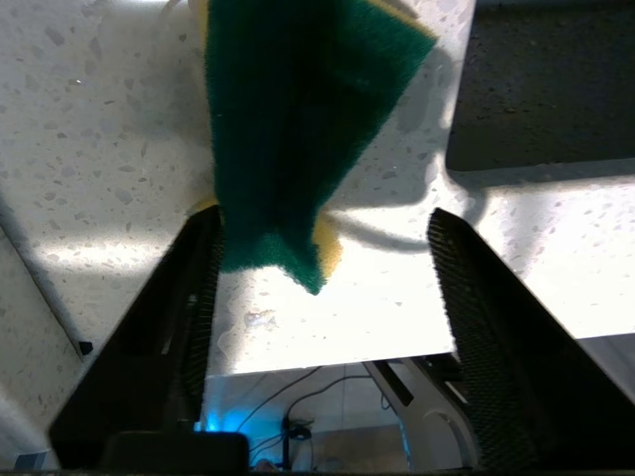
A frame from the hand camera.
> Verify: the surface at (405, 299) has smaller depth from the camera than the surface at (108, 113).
no
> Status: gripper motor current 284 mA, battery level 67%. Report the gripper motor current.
The gripper motor current is 284 mA.
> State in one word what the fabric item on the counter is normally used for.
Cleaning
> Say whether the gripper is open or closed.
The gripper is open.
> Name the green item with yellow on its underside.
A cleaning cloth
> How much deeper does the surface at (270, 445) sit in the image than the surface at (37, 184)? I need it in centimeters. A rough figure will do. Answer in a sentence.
The surface at (270, 445) is 160 cm farther back.
